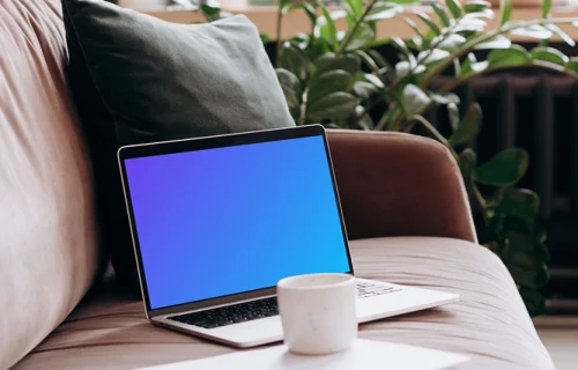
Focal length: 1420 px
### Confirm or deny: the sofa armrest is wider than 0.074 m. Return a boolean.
true

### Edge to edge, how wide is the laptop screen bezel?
approximately 0.29 m

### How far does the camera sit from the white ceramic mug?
approximately 1.42 m

